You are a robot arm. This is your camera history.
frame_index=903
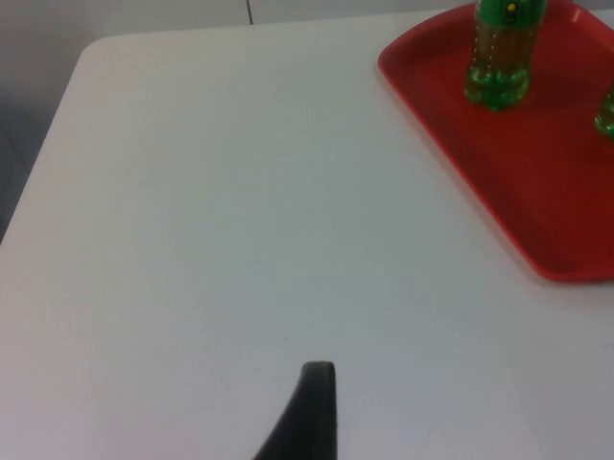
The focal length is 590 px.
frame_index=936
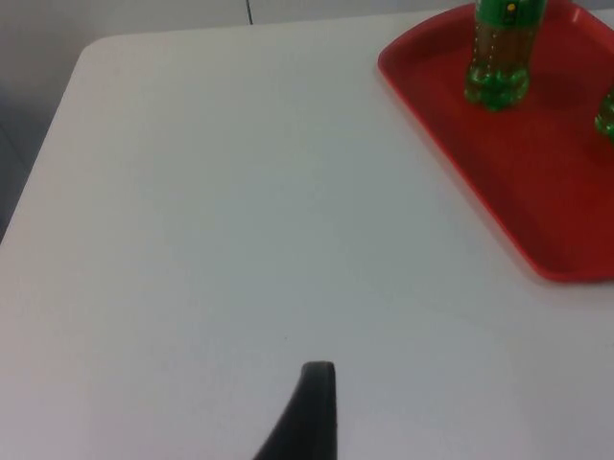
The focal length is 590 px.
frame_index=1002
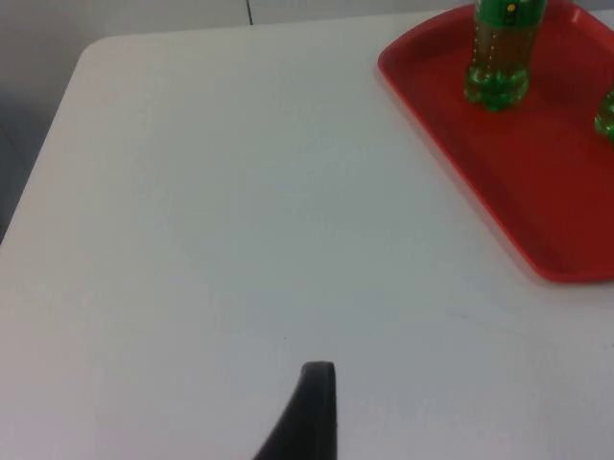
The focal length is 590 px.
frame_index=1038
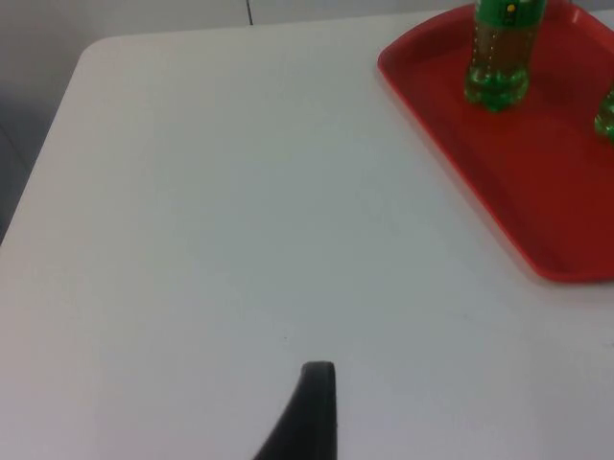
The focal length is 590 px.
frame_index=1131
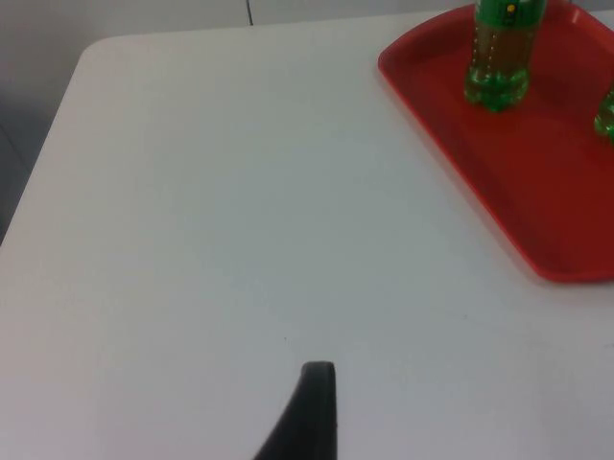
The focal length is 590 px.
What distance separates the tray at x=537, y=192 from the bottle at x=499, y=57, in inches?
5.3 inches
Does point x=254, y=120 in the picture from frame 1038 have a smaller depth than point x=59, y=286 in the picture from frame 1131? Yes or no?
No
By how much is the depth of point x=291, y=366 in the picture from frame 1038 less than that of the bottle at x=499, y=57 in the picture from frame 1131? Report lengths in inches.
4.8 inches
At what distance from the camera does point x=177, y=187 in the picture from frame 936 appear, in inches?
22.2 inches
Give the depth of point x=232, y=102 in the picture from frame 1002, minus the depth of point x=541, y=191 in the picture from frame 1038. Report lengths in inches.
4.8 inches
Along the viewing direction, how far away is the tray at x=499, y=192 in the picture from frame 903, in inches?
20.7 inches
